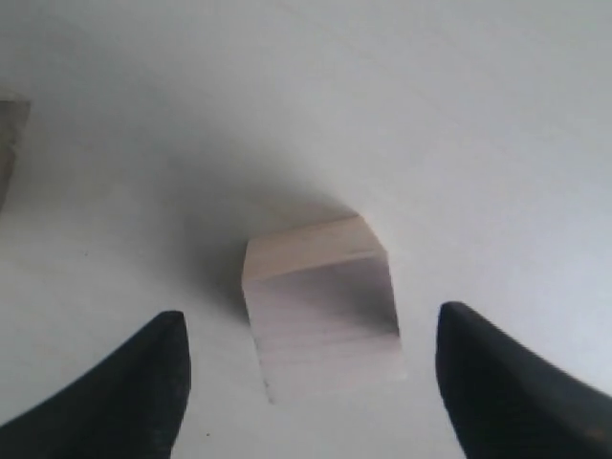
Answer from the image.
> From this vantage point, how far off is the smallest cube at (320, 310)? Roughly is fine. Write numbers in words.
one hundred twenty-six millimetres
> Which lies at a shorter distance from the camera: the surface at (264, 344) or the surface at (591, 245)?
the surface at (264, 344)
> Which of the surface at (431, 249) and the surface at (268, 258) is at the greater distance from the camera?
the surface at (431, 249)
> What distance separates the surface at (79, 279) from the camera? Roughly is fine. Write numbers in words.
one hundred sixty-one millimetres
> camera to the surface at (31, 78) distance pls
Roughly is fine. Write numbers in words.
one hundred forty-five millimetres
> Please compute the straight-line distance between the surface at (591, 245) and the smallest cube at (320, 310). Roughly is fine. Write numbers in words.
one hundred nine millimetres
